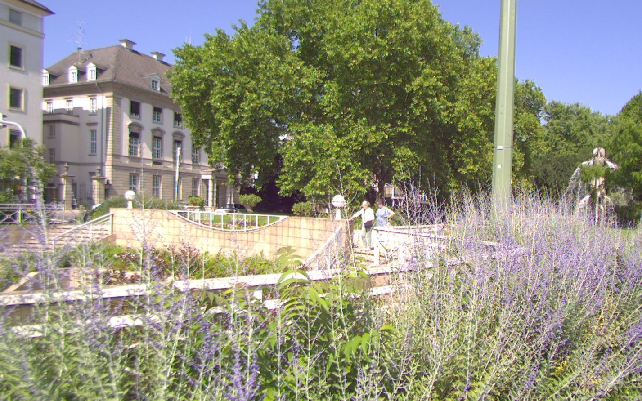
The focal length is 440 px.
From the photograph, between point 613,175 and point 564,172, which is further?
point 564,172

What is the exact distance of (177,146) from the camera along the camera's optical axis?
6115 cm

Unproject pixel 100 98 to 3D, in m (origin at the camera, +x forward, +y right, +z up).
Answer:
(52.80, -24.75, 11.07)

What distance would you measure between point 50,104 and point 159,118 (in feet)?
40.7

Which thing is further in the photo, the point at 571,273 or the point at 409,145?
the point at 409,145

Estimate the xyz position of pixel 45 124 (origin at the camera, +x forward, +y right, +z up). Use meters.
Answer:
(54.35, -31.59, 8.33)

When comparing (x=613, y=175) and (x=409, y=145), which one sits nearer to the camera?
(x=409, y=145)

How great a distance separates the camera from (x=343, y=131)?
106ft

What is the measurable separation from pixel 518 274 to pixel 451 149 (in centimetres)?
3254

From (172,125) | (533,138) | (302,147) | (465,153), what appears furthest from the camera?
(172,125)

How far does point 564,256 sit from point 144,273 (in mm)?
3150

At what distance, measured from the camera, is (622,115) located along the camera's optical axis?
30.7 metres

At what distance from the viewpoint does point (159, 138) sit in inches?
2300

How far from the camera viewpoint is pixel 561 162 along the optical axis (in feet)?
208

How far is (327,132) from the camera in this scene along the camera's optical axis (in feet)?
96.3

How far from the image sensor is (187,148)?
62.5m

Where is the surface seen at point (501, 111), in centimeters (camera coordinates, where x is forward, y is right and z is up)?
(924, 386, 182)

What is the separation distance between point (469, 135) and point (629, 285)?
97.5 feet

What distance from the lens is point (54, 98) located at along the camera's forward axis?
187ft

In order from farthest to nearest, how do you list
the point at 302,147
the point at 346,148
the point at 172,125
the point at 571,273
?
the point at 172,125 → the point at 346,148 → the point at 302,147 → the point at 571,273

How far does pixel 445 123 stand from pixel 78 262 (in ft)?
103

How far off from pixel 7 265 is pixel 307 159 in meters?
15.8

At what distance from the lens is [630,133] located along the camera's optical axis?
3066cm
